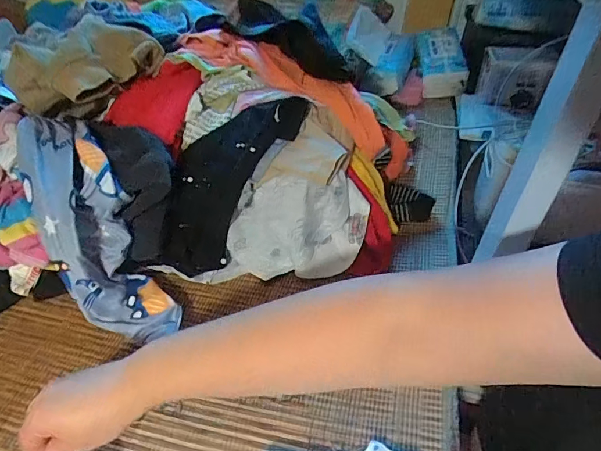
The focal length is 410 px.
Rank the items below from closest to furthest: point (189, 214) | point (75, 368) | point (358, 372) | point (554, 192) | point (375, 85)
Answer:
1. point (358, 372)
2. point (554, 192)
3. point (75, 368)
4. point (189, 214)
5. point (375, 85)

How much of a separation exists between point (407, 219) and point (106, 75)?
1.429 feet

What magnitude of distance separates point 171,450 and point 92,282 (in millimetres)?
195

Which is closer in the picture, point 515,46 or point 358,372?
point 358,372

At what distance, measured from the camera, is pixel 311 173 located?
0.48m

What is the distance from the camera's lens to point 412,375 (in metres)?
0.29

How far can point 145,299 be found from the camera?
0.49 metres

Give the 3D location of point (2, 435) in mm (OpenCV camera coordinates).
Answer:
(-282, 199, 390)

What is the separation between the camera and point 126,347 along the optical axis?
46.8cm

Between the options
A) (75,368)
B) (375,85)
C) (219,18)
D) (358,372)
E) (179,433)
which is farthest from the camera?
(375,85)

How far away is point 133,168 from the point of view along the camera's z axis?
476 mm

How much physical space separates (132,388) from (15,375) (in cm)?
21.5

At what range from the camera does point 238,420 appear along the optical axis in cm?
40.3

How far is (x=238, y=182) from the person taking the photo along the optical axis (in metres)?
0.49

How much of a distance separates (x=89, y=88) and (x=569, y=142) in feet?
1.59

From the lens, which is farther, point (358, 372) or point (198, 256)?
point (198, 256)

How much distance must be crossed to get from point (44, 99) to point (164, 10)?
1.289 feet

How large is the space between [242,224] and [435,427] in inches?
12.20

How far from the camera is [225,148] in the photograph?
1.640 ft

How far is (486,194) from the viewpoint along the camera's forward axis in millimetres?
637

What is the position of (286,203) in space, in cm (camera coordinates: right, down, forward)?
(-1.6, -2.6, 49.6)

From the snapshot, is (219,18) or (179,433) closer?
(179,433)

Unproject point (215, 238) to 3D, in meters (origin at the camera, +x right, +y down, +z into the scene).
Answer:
(-0.110, 0.017, 0.533)
